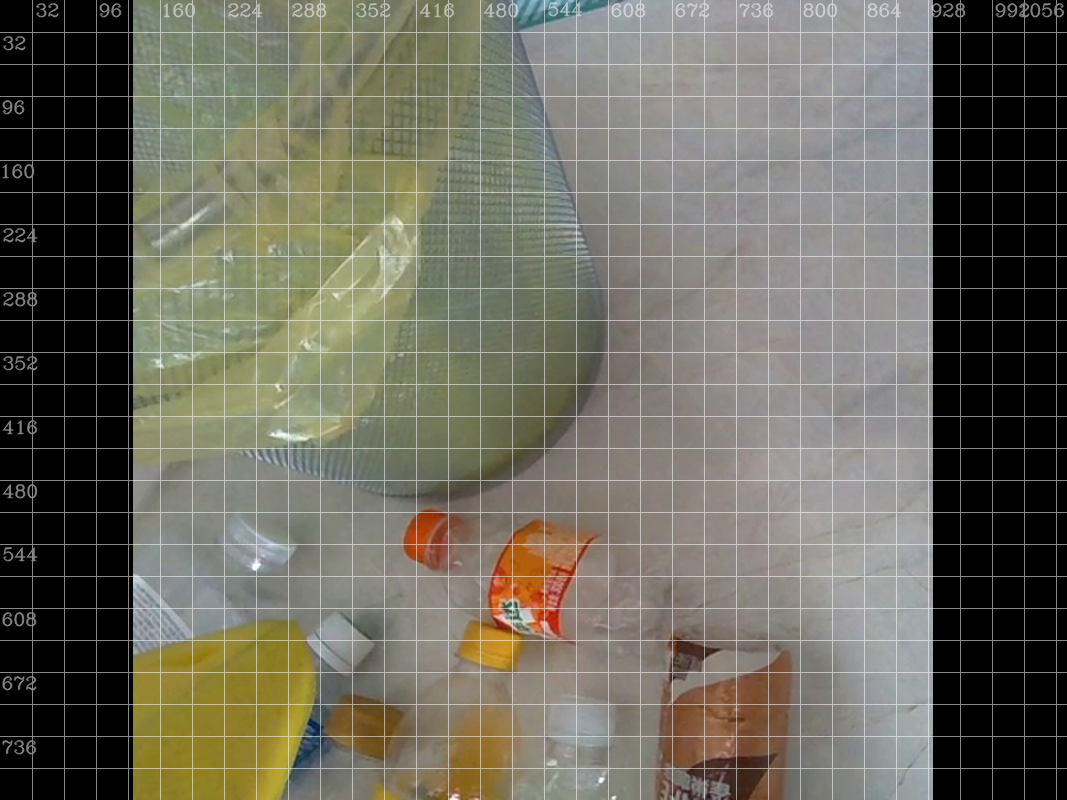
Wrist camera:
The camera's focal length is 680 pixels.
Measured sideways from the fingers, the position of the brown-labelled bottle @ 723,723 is 4cm to the right.
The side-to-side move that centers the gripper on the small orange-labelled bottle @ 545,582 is 5cm to the left.
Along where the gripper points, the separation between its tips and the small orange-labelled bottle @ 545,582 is 18cm.
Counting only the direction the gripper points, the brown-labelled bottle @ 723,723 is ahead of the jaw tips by 13cm.
